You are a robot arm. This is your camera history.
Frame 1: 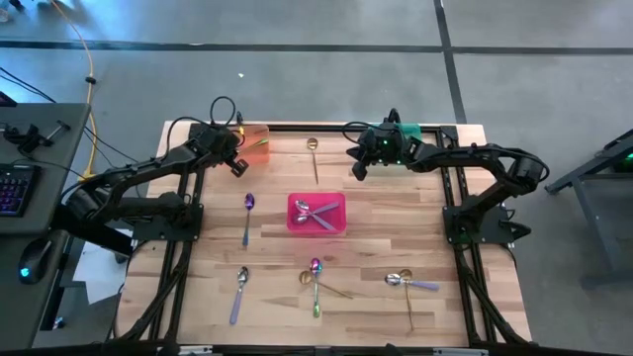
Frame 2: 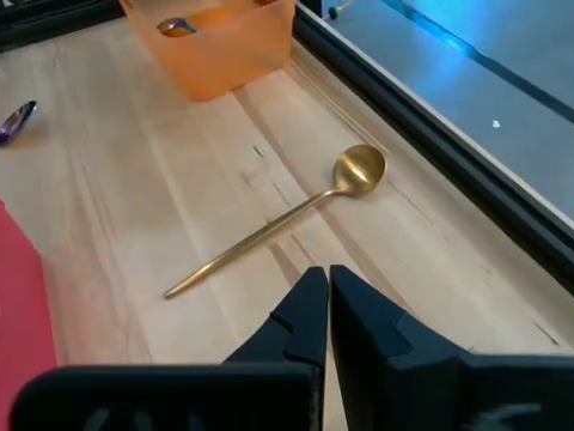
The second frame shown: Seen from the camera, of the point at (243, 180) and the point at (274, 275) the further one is the point at (243, 180).
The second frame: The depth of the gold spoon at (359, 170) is 28cm.
